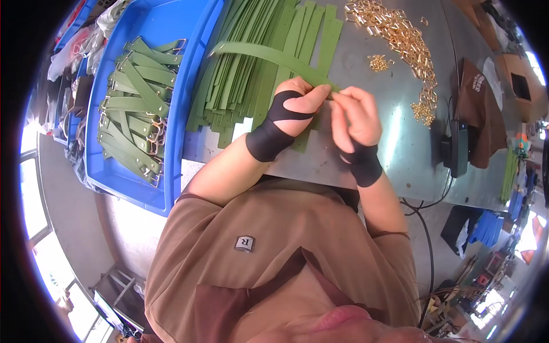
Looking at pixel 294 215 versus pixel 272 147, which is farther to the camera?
pixel 294 215

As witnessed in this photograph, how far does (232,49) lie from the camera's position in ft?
0.746

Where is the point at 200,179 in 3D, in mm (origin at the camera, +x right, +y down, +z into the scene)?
(-159, 16, 282)

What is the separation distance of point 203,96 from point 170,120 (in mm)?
76

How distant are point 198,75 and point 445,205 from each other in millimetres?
2169

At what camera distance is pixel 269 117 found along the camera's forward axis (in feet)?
0.803

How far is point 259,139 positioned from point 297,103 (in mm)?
76

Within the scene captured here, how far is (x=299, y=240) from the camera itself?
23.4 cm

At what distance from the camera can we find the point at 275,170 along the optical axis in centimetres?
34.3

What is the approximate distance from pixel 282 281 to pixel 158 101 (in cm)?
35.4

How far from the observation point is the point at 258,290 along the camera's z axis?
0.150 m

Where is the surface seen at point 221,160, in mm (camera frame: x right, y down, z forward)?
(-114, -16, 275)

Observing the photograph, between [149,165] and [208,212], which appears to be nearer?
[208,212]

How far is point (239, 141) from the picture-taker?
272 mm

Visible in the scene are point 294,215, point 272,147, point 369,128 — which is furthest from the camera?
point 294,215

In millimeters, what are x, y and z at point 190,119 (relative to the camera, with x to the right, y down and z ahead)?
(-194, -98, 291)

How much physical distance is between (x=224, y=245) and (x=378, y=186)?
0.264 meters

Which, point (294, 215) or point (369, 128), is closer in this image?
point (369, 128)

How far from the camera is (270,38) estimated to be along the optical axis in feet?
0.909

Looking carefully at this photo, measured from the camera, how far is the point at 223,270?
0.170 m

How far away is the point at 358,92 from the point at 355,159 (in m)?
0.109

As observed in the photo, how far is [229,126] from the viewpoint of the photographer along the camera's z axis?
31.3 centimetres

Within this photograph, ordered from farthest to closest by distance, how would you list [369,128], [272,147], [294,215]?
[294,215] → [272,147] → [369,128]
